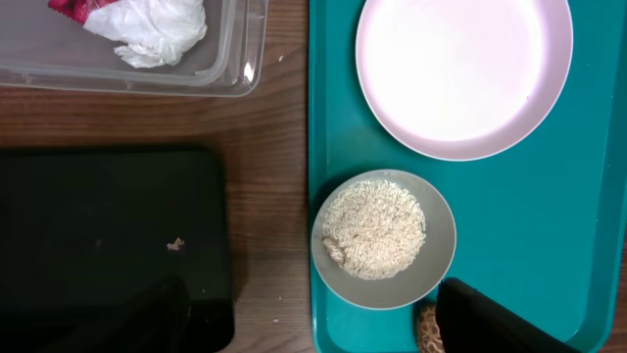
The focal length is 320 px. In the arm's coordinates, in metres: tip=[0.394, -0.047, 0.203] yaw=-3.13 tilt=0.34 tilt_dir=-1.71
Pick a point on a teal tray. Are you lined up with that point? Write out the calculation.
Teal tray: pixel (536, 197)
Spot straight below the gripper: (302, 186)
Offset right in the image ≈ 0.230 m
Offset up in the image ≈ -0.011 m
Image right, in the arm's axes = (cos(yaw), sin(yaw)) = (cos(-3.13), sin(-3.13)) = (-1.000, -0.012)
Image up, in the arm's axes = (-sin(yaw), cos(yaw)) = (0.012, -1.000)
Move = offset right × image right + offset up × image up = 0.230 × (-1.000, -0.012) + (-0.011) × (0.012, -1.000) = (-0.230, 0.008) m
Goal = tip + move = (0.394, -0.047) + (-0.230, 0.008) = (0.164, -0.039) m
Length of the move = √((-0.230)² + 0.008²) = 0.230 m
Lined up (within 0.02 m)? 0.230 ≥ 0.02, so no
